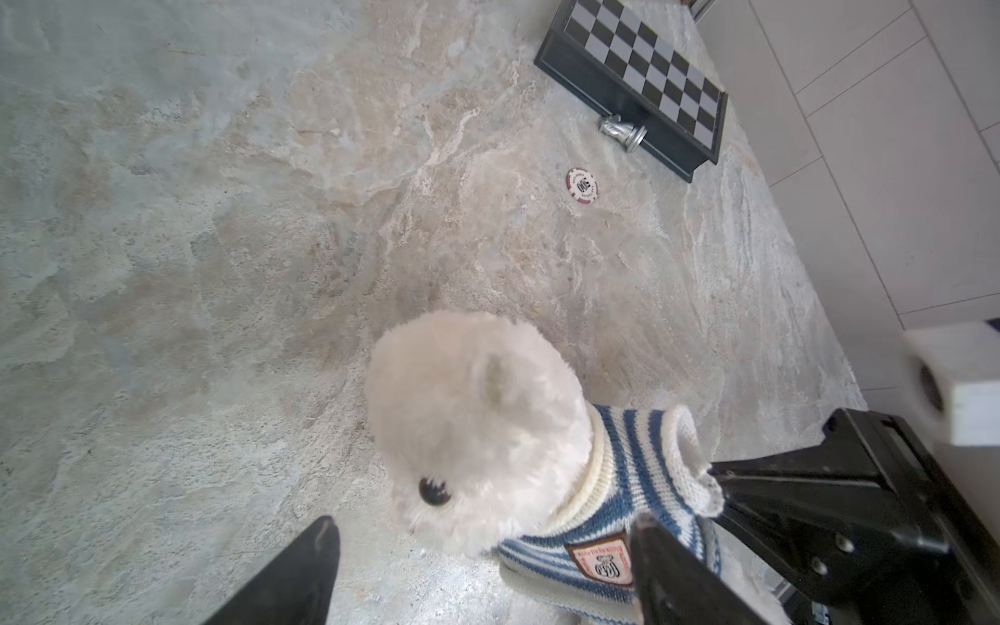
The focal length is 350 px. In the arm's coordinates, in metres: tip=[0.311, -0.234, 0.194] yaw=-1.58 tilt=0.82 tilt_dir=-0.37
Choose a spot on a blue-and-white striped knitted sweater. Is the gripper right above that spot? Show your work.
Blue-and-white striped knitted sweater: at (539, 571)
Where the gripper would land: (430, 503)
Error right in the picture ≈ 0.077 m
Error up in the picture ≈ -0.045 m
Picture right, in the arm's axes = (cos(yaw), sin(yaw)) = (cos(-1.58), sin(-1.58)) = (-0.009, -1.000)
Picture up, in the arm's axes = (-sin(yaw), cos(yaw)) = (1.000, -0.009)
Move = error right × picture right + error up × picture up = 0.077 × (-0.009, -1.000) + (-0.045) × (1.000, -0.009) = (-0.046, -0.077) m
New position = tip + move = (0.311, -0.234) + (-0.046, -0.077) = (0.265, -0.311) m
Length of the move = √((-0.046)² + (-0.077)²) = 0.090 m
Lined up (within 0.02 m)? 0.090 ≥ 0.02, so no
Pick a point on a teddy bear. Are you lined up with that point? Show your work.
Teddy bear: at (591, 461)
Where the gripper would land: (430, 503)
Error right in the picture ≈ 0.072 m
Error up in the picture ≈ 0.014 m
Picture right, in the arm's axes = (cos(yaw), sin(yaw)) = (cos(-1.58), sin(-1.58)) = (-0.009, -1.000)
Picture up, in the arm's axes = (-sin(yaw), cos(yaw)) = (1.000, -0.009)
Move = error right × picture right + error up × picture up = 0.072 × (-0.009, -1.000) + 0.014 × (1.000, -0.009) = (0.013, -0.072) m
New position = tip + move = (0.311, -0.234) + (0.013, -0.072) = (0.324, -0.306) m
Length of the move = √(0.013² + (-0.072)²) = 0.073 m
Lined up (within 0.02 m)? 0.073 ≥ 0.02, so no
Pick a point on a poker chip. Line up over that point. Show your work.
Poker chip: at (581, 183)
Where the gripper would land: (430, 503)
Error right in the picture ≈ 0.187 m
Error up in the picture ≈ 0.282 m
Picture right, in the arm's axes = (cos(yaw), sin(yaw)) = (cos(-1.58), sin(-1.58)) = (-0.009, -1.000)
Picture up, in the arm's axes = (-sin(yaw), cos(yaw)) = (1.000, -0.009)
Move = error right × picture right + error up × picture up = 0.187 × (-0.009, -1.000) + 0.282 × (1.000, -0.009) = (0.280, -0.190) m
New position = tip + move = (0.311, -0.234) + (0.280, -0.190) = (0.591, -0.424) m
Length of the move = √(0.280² + (-0.190)²) = 0.338 m
Already lined up (within 0.02 m)? 0.338 ≥ 0.02, so no
